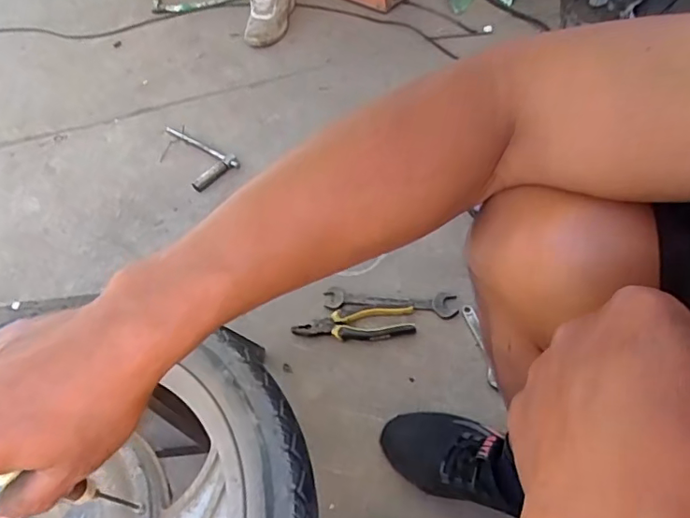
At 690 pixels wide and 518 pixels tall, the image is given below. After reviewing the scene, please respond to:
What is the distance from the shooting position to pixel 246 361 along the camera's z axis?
0.484 meters

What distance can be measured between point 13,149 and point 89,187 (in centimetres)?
25.2

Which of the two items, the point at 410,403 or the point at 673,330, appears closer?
the point at 673,330

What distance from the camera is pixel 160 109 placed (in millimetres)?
1229

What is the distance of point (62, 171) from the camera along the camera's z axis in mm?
1156

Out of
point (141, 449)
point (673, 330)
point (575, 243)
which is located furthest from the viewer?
point (141, 449)

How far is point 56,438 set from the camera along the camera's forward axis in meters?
0.271

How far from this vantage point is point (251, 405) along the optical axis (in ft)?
1.490

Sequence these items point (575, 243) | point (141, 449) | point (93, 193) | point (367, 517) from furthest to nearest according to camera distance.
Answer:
point (93, 193), point (367, 517), point (141, 449), point (575, 243)

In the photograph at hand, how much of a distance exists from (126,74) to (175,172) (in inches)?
15.62

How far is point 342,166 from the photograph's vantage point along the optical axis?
28.5cm

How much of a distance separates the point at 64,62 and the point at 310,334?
104.2 cm

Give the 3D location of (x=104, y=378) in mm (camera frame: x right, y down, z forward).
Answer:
(-123, 61, 272)

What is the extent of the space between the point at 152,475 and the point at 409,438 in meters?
0.368

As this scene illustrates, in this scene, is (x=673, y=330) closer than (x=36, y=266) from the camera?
Yes

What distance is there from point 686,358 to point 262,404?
1.139 ft

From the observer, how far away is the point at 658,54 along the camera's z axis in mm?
229

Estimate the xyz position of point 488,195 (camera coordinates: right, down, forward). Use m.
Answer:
(0.086, -0.038, 0.319)

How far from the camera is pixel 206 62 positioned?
4.285 ft

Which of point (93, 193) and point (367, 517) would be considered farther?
point (93, 193)

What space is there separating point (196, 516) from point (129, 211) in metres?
0.776

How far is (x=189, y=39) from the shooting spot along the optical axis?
135.3 centimetres

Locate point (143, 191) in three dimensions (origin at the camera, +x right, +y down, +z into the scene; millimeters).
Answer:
(-416, -140, 1097)
